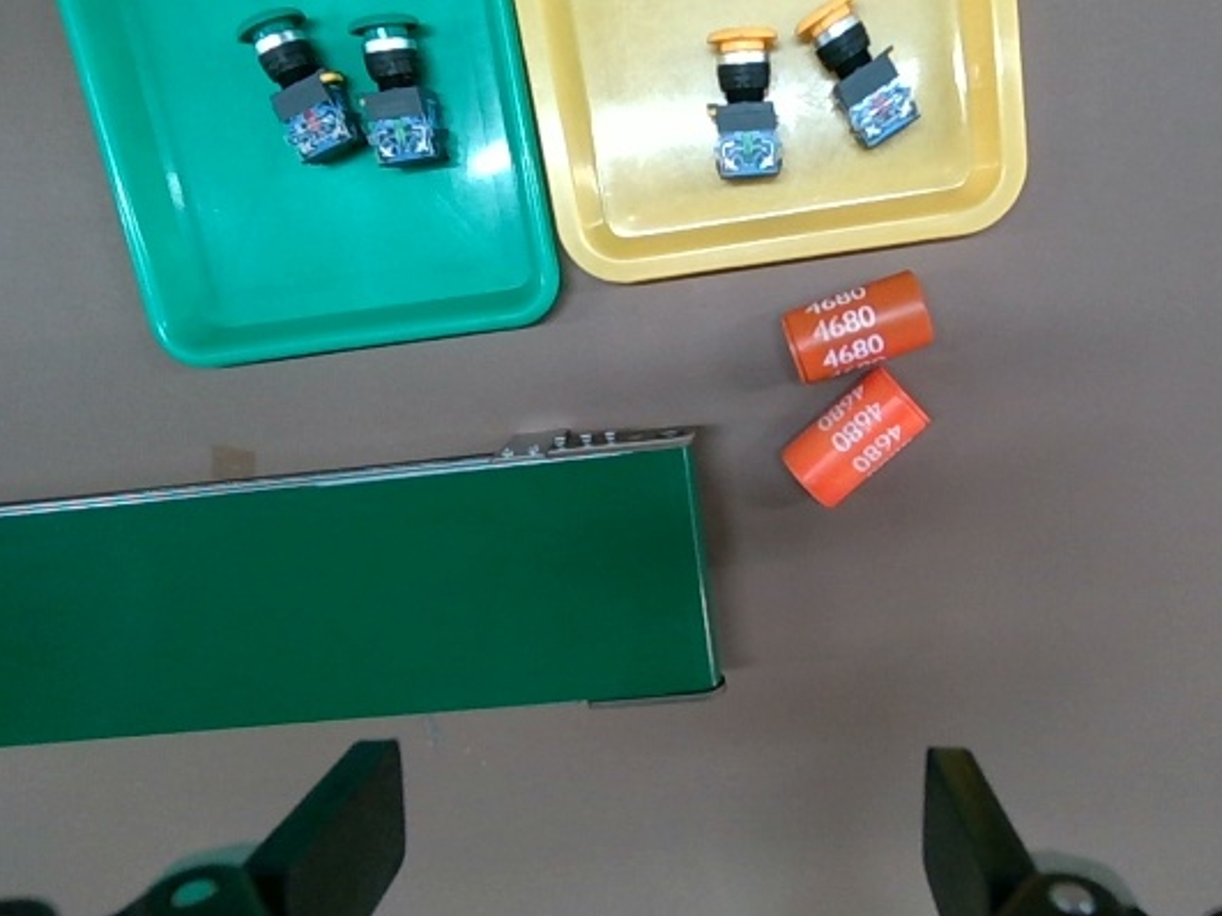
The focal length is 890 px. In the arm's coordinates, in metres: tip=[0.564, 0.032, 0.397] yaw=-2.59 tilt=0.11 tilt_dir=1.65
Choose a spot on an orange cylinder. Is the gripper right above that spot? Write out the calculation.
Orange cylinder: pixel (875, 420)
Going straight down, the gripper lands at: (738, 404)
Gap right in the picture: about 0.081 m
Gap up in the picture: about -0.004 m
Picture right, in the arm's axes = (cos(yaw), sin(yaw)) = (cos(-2.59), sin(-2.59)) = (-0.852, -0.524)
Picture up, in the arm's axes = (-sin(yaw), cos(yaw)) = (0.524, -0.852)
Move = gap right * picture right + gap up * picture up = 0.081 * (-0.852, -0.524) + (-0.004) * (0.524, -0.852) = (-0.071, -0.039) m
New position = tip + move = (0.564, 0.032) + (-0.071, -0.039) = (0.493, -0.007) m
Distance to move = sqrt((-0.071)^2 + (-0.039)^2) = 0.081 m
Lined up (within 0.02 m)? 0.081 >= 0.02, so no
